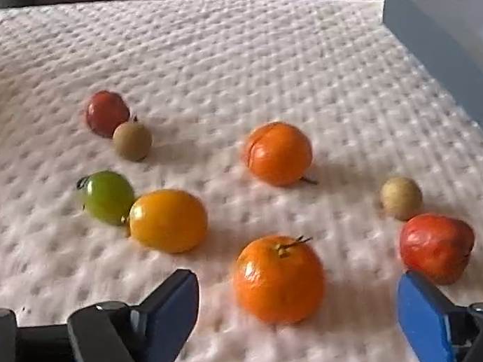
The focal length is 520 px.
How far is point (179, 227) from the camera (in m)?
0.250
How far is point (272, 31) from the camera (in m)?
0.537
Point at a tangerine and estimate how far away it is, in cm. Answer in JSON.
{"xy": [278, 279], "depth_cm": 21.2}
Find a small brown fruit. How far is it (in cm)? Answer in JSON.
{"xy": [400, 198], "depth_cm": 28.2}
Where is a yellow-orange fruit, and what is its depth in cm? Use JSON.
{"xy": [168, 219], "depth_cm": 24.8}
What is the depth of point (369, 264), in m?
0.259
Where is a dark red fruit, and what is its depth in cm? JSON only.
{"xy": [106, 113], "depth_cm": 33.8}
